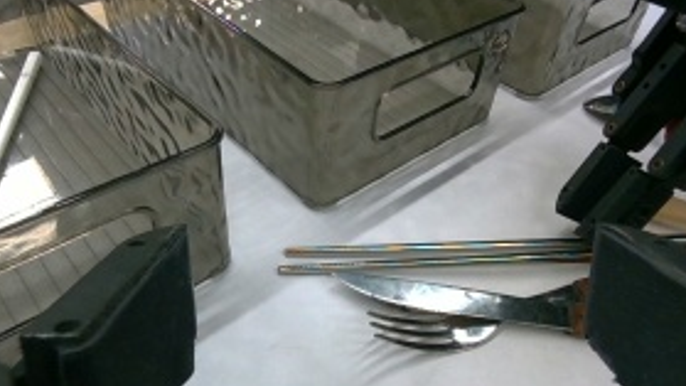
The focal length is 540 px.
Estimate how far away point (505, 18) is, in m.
0.29
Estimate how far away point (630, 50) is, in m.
0.43
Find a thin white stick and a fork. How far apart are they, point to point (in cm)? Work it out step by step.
Thin white stick: at (11, 119), depth ≈ 30.4 cm
Fork: at (431, 333), depth ≈ 23.0 cm
Offset across the image ≈ 25.3 cm
Depth offset = 30.4 − 23.0 = 7.4 cm
Total distance = √(offset across the image² + depth offset²) = √(25.3² + 7.4²) = 26.4 cm
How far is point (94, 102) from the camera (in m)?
0.32
